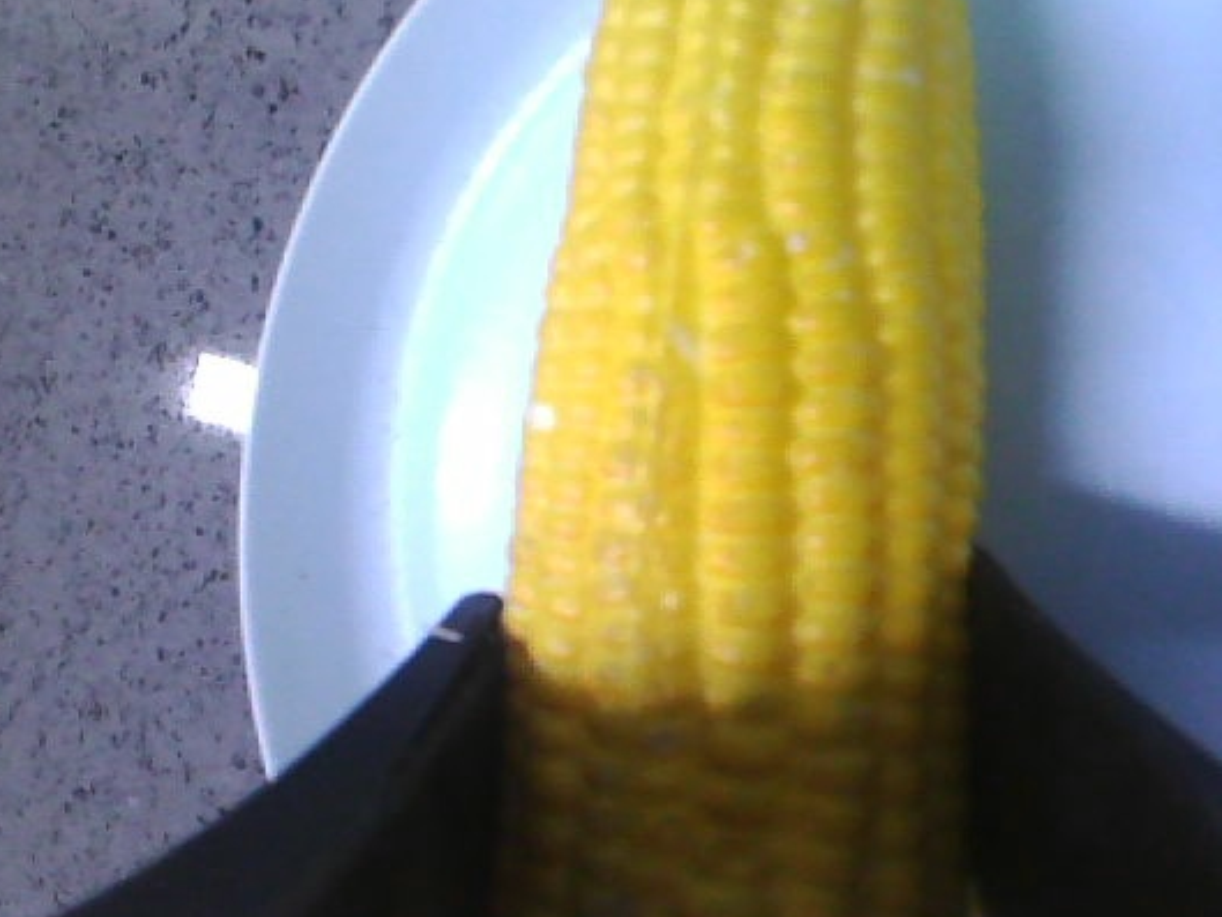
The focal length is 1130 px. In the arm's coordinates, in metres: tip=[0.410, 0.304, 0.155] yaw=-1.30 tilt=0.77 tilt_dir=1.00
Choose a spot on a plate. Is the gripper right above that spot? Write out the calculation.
Plate: at (1218, 40)
Going straight down, the gripper lands at: (745, 673)
Offset right in the picture ≈ 0.046 m
Offset up in the picture ≈ 0.068 m
Picture right, in the arm's axes = (cos(yaw), sin(yaw)) = (cos(-1.30), sin(-1.30)) = (0.267, -0.964)
Picture up, in the arm's axes = (-sin(yaw), cos(yaw)) = (0.964, 0.267)
Move = offset right × picture right + offset up × picture up = 0.046 × (0.267, -0.964) + 0.068 × (0.964, 0.267) = (0.078, -0.026) m
Target = tip + move = (0.410, 0.304) + (0.078, -0.026) = (0.488, 0.278) m
Length of the move = √(0.078² + (-0.026)²) = 0.082 m
Lined up (within 0.02 m)? 0.082 ≥ 0.02, so no
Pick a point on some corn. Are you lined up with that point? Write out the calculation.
Corn: at (751, 440)
Going straight down, the gripper lands at: (745, 673)
Offset right in the picture ≈ 0.013 m
Offset up in the picture ≈ 0.021 m
Picture right, in the arm's axes = (cos(yaw), sin(yaw)) = (cos(-1.30), sin(-1.30)) = (0.267, -0.964)
Picture up, in the arm's axes = (-sin(yaw), cos(yaw)) = (0.964, 0.267)
Move = offset right × picture right + offset up × picture up = 0.013 × (0.267, -0.964) + 0.021 × (0.964, 0.267) = (0.024, -0.007) m
Target = tip + move = (0.410, 0.304) + (0.024, -0.007) = (0.434, 0.297) m
Length of the move = √(0.024² + (-0.007)²) = 0.025 m
Lined up (within 0.02 m)? 0.025 ≥ 0.02, so no
